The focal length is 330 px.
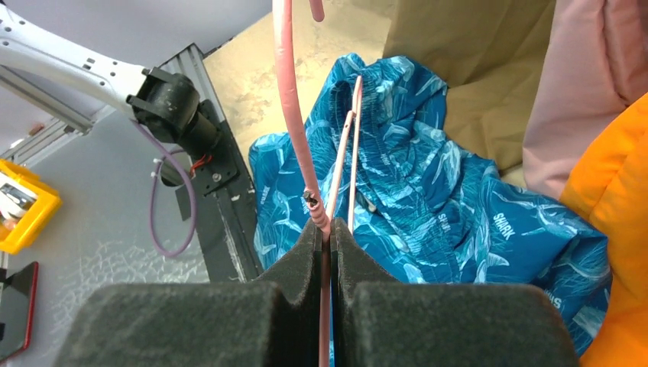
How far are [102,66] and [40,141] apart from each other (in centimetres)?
51.6

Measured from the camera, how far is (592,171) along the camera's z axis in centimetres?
20.0

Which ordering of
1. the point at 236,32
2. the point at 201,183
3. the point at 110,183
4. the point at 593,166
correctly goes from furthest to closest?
1. the point at 236,32
2. the point at 110,183
3. the point at 201,183
4. the point at 593,166

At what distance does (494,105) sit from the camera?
1.323ft

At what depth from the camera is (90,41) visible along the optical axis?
25.64 inches

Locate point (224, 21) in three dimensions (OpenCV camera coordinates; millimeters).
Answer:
(-230, -364, 714)

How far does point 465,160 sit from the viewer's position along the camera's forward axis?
1.220ft

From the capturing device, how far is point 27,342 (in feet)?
1.700

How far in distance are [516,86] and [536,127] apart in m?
0.139

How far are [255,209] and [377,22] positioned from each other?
1.243 feet

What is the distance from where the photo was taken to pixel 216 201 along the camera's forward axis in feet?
1.694

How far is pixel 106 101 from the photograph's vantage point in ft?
1.490

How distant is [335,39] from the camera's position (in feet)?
1.931

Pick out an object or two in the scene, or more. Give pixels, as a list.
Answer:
- hanger (292,115)

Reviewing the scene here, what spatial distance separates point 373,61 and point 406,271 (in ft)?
1.125

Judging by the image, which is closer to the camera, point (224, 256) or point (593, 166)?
point (593, 166)

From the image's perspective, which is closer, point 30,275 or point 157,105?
point 157,105

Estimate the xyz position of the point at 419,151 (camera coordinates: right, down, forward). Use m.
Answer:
(0.110, -0.046, 0.409)
